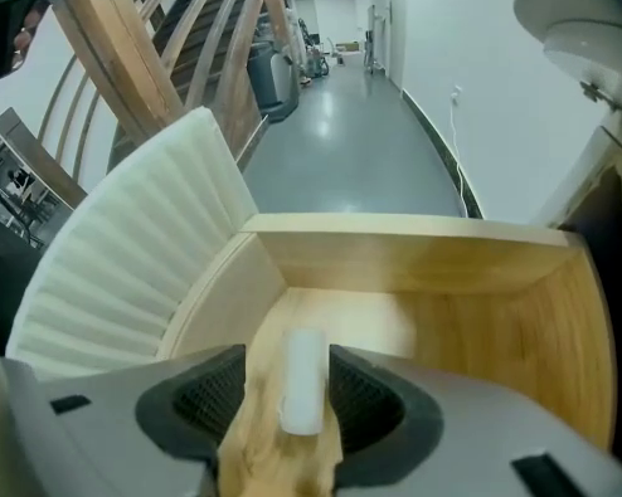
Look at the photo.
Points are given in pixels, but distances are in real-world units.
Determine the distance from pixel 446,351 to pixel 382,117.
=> ~74.6 inches
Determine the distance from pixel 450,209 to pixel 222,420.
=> ~45.8 inches
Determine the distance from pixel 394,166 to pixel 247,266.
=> ~48.6 inches
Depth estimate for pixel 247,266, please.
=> ~5.0 inches
